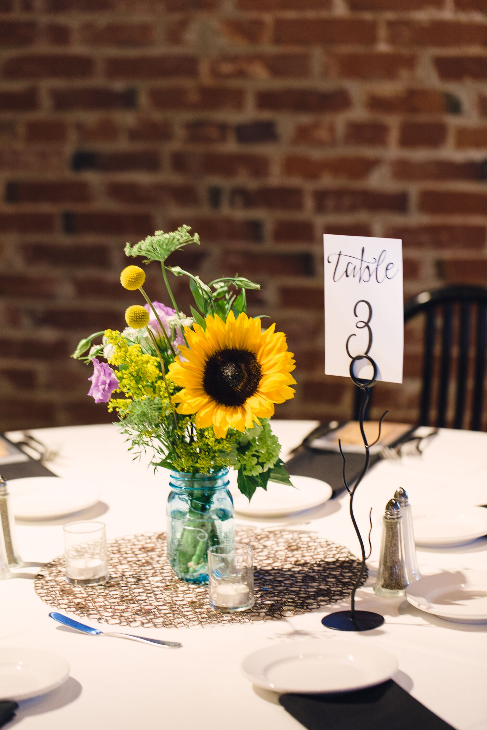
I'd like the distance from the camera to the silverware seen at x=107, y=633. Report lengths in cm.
Roughly 136.5 cm from the viewpoint.
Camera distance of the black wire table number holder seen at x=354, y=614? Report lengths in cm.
The camera is 139.7 cm from the black wire table number holder seen at x=354, y=614.
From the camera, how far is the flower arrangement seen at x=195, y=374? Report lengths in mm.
Roughly 1422 mm.
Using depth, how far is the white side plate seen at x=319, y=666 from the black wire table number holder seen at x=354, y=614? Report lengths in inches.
Estimated: 5.3 in.
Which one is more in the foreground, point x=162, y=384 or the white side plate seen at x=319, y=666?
Pretty sure it's the white side plate seen at x=319, y=666.
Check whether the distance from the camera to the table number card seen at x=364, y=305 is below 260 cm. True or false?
true
